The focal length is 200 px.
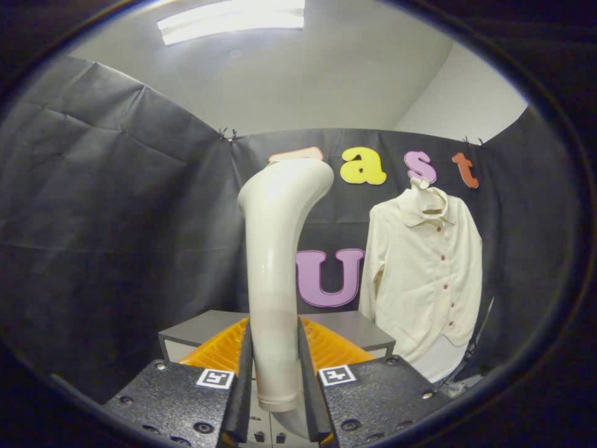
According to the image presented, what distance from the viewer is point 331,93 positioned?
1774mm

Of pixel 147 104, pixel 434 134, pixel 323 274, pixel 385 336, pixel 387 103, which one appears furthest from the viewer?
pixel 387 103

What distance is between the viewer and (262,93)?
5.535 feet

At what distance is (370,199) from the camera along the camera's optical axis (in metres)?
0.90

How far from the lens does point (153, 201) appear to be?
0.49 metres

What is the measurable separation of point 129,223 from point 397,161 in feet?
3.89

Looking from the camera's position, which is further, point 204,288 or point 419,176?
point 419,176

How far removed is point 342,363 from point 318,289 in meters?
0.80

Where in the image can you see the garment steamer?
(275, 274)

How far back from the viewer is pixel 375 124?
7.502 feet

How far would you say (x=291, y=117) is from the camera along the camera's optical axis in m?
2.11

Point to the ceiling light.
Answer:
[232,18]

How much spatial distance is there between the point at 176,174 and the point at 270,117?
191.4cm

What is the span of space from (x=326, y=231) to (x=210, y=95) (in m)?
1.99

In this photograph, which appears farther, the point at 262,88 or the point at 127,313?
the point at 262,88

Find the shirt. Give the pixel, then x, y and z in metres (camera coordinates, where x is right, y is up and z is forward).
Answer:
[428,274], at (0.371, -0.154, 0.476)

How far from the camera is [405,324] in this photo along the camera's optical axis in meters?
0.43

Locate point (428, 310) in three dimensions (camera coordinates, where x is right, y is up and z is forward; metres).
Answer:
(0.374, -0.269, 0.437)

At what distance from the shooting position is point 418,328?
1.375 feet

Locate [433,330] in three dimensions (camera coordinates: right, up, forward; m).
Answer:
(0.404, -0.339, 0.414)

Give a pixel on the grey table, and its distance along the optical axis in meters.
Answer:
(353,330), 0.413 meters
